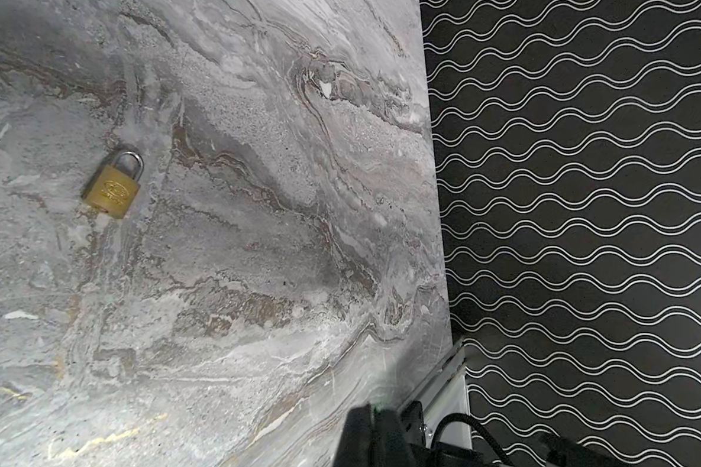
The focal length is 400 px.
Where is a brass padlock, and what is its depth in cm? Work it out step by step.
Location: (112, 191)
Opposite edges: (102, 210), (134, 151)
Span in the image = sqrt((134 - 102)^2 + (210 - 151)^2) = 67 px
Physical span: about 4.4 cm
Distance = focal length * physical span / span in the image = 400 * 4.4 / 67 = 26.3 cm
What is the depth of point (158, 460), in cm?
27.3
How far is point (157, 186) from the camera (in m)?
0.286
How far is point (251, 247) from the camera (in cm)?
35.3
